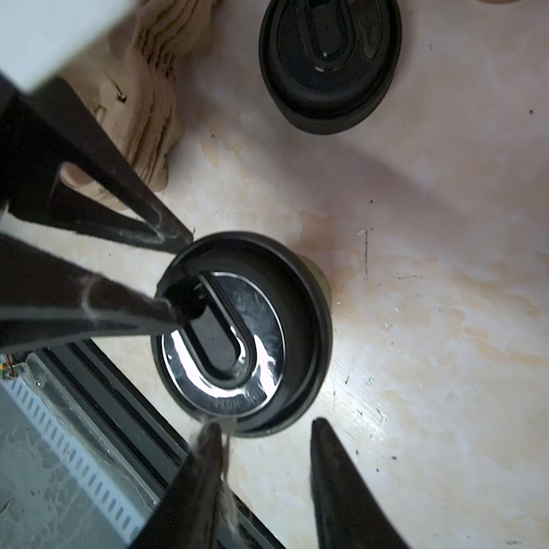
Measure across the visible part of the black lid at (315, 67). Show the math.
Physical size ≈ 8.4 cm
Edges: (261, 67), (395, 67)
Size in pixels = 395 − 261 = 134 px
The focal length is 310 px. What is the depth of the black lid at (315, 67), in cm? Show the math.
Depth = focal length × physical size ÷ size in pixels = 310 × 8.4 ÷ 134 = 19.4 cm
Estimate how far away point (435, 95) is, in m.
0.20
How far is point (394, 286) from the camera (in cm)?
21.7
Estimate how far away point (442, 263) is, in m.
0.21
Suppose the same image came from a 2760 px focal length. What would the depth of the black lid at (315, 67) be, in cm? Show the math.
Depth = focal length × physical size ÷ size in pixels = 2760 × 8.4 ÷ 134 = 173.0 cm
